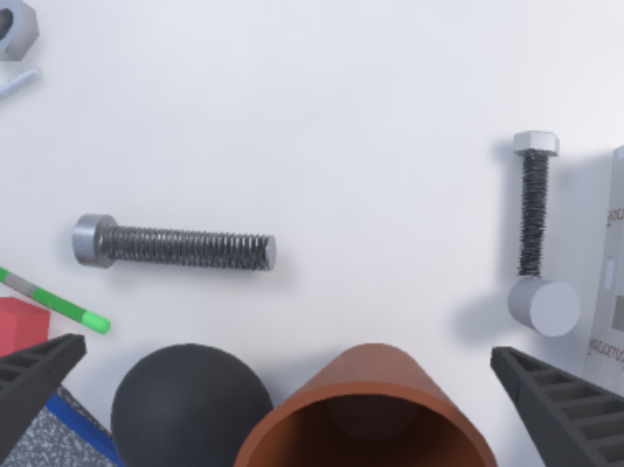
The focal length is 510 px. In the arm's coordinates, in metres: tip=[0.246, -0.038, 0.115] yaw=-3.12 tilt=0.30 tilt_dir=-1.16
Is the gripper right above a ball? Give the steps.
Ball: at (187, 421)
Going straight down, the gripper lands at: (325, 313)
Error right in the picture ≈ -0.040 m
Error up in the picture ≈ -0.032 m
Picture right, in the arm's axes = (cos(yaw), sin(yaw)) = (cos(-3.12), sin(-3.12)) = (-1.000, -0.022)
Picture up, in the arm's axes = (-sin(yaw), cos(yaw)) = (0.022, -1.000)
Move = error right · picture right + error up · picture up = -0.040 · (-1.000, -0.022) + (-0.032) · (0.022, -1.000) = (0.039, 0.033) m
Goal = tip + move = (0.246, -0.038) + (0.039, 0.033) = (0.285, -0.005) m
Distance to move = √(0.039² + 0.033²) = 0.051 m
Lined up (within 0.02 m)? 0.051 ≥ 0.02, so no
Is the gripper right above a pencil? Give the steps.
Pencil: at (27, 287)
Going straight down, the gripper lands at: (325, 313)
Error right in the picture ≈ -0.152 m
Error up in the picture ≈ 0.001 m
Picture right, in the arm's axes = (cos(yaw), sin(yaw)) = (cos(-3.12), sin(-3.12)) = (-1.000, -0.022)
Picture up, in the arm's axes = (-sin(yaw), cos(yaw)) = (0.022, -1.000)
Move = error right · picture right + error up · picture up = -0.152 · (-1.000, -0.022) + 0.001 · (0.022, -1.000) = (0.152, 0.002) m
Goal = tip + move = (0.246, -0.038) + (0.152, 0.002) = (0.398, -0.036) m
Distance to move = √(0.152² + 0.002²) = 0.152 m
Lined up (within 0.02 m)? 0.152 ≥ 0.02, so no
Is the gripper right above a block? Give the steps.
Block: at (7, 327)
Going straight down, the gripper lands at: (325, 313)
Error right in the picture ≈ -0.148 m
Error up in the picture ≈ -0.017 m
Picture right, in the arm's axes = (cos(yaw), sin(yaw)) = (cos(-3.12), sin(-3.12)) = (-1.000, -0.022)
Picture up, in the arm's axes = (-sin(yaw), cos(yaw)) = (0.022, -1.000)
Move = error right · picture right + error up · picture up = -0.148 · (-1.000, -0.022) + (-0.017) · (0.022, -1.000) = (0.148, 0.020) m
Goal = tip + move = (0.246, -0.038) + (0.148, 0.020) = (0.394, -0.018) m
Distance to move = √(0.148² + 0.020²) = 0.149 m
Lined up (within 0.02 m)? 0.149 ≥ 0.02, so no
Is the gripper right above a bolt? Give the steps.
Bolt: at (167, 246)
Going straight down, the gripper lands at: (325, 313)
Error right in the picture ≈ -0.065 m
Error up in the picture ≈ 0.027 m
Picture right, in the arm's axes = (cos(yaw), sin(yaw)) = (cos(-3.12), sin(-3.12)) = (-1.000, -0.022)
Picture up, in the arm's axes = (-sin(yaw), cos(yaw)) = (0.022, -1.000)
Move = error right · picture right + error up · picture up = -0.065 · (-1.000, -0.022) + 0.027 · (0.022, -1.000) = (0.066, -0.026) m
Goal = tip + move = (0.246, -0.038) + (0.066, -0.026) = (0.312, -0.064) m
Distance to move = √(0.066² + (-0.026)²) = 0.071 m
Lined up (within 0.02 m)? 0.071 ≥ 0.02, so no
